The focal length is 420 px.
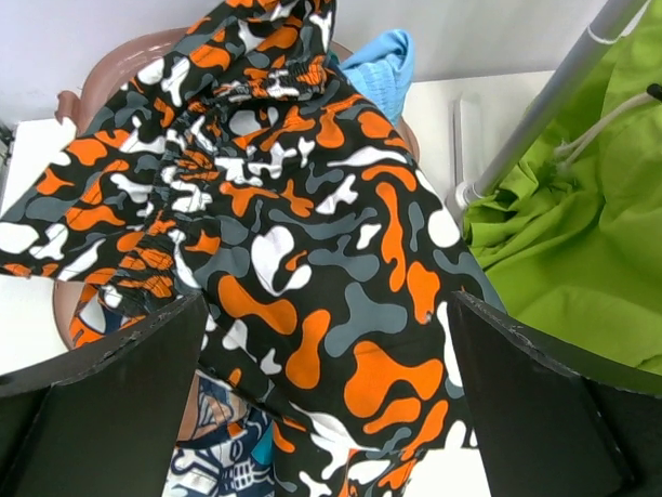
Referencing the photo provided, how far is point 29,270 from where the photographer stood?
0.32 metres

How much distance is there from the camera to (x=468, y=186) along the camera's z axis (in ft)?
1.69

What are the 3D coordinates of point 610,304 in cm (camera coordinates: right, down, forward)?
(20.7, 4.1, 31.0)

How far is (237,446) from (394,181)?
22.0cm

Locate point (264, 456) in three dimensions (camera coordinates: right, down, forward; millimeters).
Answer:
(-48, 147, 297)

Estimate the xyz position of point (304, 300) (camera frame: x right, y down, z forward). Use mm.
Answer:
(-17, 32, 261)

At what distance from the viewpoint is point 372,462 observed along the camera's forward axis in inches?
11.76

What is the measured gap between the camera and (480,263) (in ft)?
1.44

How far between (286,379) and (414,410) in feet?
0.27

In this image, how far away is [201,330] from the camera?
145mm

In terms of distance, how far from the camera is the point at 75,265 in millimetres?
336

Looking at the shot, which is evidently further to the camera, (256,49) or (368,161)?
(256,49)

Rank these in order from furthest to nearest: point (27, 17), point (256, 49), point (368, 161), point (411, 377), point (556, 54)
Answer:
point (556, 54)
point (27, 17)
point (256, 49)
point (368, 161)
point (411, 377)

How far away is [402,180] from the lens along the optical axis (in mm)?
309

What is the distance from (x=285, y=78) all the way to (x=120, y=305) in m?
0.23

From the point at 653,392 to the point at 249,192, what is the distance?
27.5cm

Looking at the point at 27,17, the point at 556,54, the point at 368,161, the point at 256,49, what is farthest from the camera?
the point at 556,54

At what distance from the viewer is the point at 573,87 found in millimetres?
347

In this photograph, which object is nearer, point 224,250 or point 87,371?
point 87,371

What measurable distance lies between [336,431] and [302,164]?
20.1cm

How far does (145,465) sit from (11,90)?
623mm

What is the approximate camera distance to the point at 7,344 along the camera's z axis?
438 millimetres

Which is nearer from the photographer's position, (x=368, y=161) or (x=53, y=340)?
(x=368, y=161)
